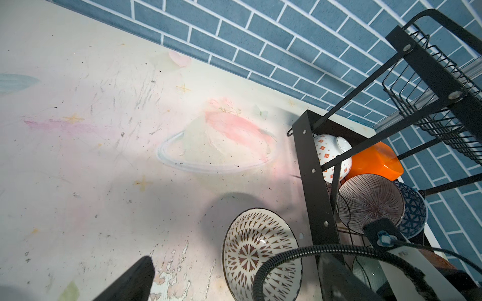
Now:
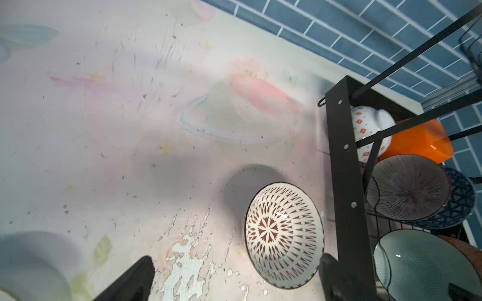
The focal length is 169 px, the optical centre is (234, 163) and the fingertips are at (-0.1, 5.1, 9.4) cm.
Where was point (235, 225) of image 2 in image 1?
[215, 256]
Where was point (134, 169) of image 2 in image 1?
[109, 207]
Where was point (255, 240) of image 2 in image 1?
[236, 270]
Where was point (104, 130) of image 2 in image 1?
[78, 169]
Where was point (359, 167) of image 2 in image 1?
[327, 188]
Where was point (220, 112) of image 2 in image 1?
[197, 146]
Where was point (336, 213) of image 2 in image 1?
[312, 234]
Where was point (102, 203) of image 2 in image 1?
[71, 246]
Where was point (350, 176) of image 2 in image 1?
[320, 198]
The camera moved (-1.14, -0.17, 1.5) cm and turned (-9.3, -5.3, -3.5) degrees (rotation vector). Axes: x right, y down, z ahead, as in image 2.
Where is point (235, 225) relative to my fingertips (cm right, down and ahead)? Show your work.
Match in image 1: (215, 256)
Lens distortion: small
With the camera's turn undone = (215, 256) rotated by (9.3, 5.3, 3.5) degrees = (227, 222)
Shift in x = 227 - 235 = -8 px, too small to triangulate
Depth by eye ≈ 24.8 cm
Right of the camera ≈ 0.1 cm
Down from the camera ≈ 8.4 cm
From the fingertips = (right, down, depth) - fingertips = (0.1, 8.4, 24.8) - (-0.1, 5.1, 9.4) = (0.2, 3.3, 15.4) cm
Is that point where the fingertips would close? no
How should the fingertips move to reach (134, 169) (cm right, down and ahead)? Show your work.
Match in image 1: (109, 207)
Lens distortion: small
With the camera's turn undone = (109, 207) rotated by (9.3, 5.3, 3.5) degrees = (133, 170)
Shift in x = 133 - 134 = -1 px, too small to triangulate
Depth by eye ≈ 22.5 cm
Right of the camera = (x - centre x) × depth / focal length = (134 - 234) × 22.5 / 169 = -13.3 cm
Down from the camera = (y - centre y) × depth / focal length = (169 - 163) × 22.5 / 169 = 0.8 cm
From the fingertips = (right, down, depth) - fingertips = (-13.3, 0.8, 22.5) - (-0.1, 5.1, 9.4) = (-13.2, -4.3, 13.1) cm
Is that point where the fingertips would close? no
